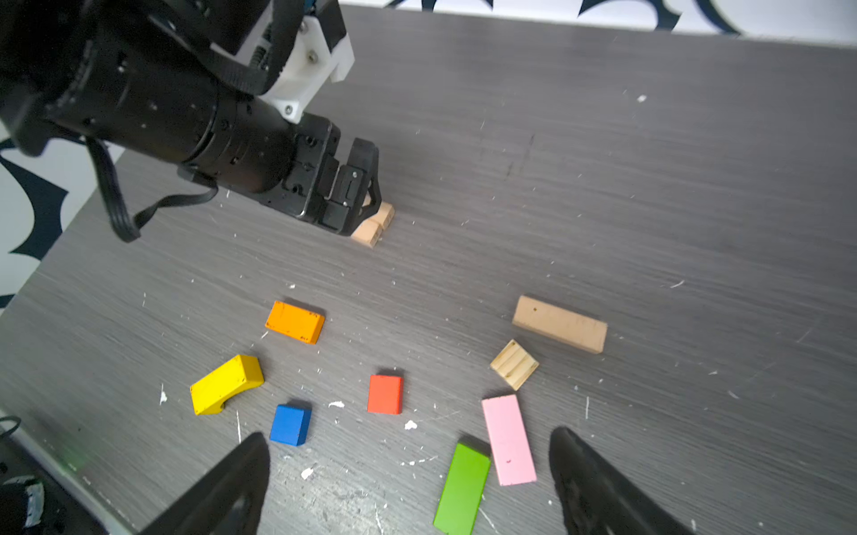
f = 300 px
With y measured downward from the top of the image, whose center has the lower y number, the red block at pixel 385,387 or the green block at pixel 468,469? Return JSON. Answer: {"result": "the red block"}
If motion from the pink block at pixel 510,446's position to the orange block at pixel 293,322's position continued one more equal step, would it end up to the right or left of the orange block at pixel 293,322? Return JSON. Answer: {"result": "left"}
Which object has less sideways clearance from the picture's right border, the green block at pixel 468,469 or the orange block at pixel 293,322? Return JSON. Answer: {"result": "the green block"}
